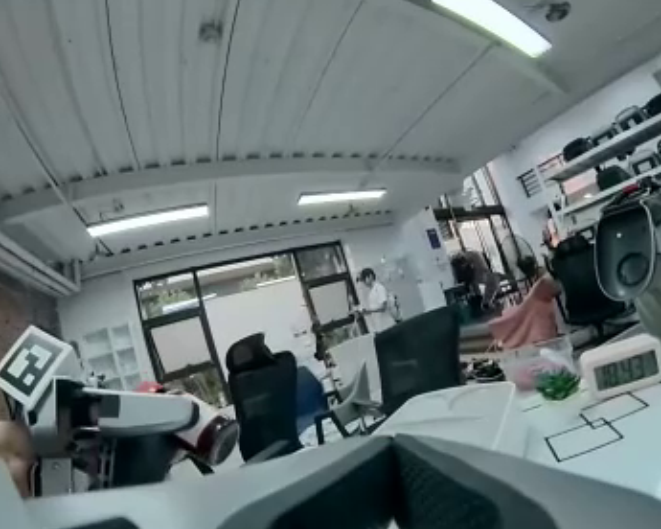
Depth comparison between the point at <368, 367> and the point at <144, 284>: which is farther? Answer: point at <144, 284>
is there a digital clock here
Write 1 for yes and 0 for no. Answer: 1
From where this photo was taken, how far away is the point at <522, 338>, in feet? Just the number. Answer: 7.2
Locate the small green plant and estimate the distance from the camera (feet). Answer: <554, 380>, 1.1 ft
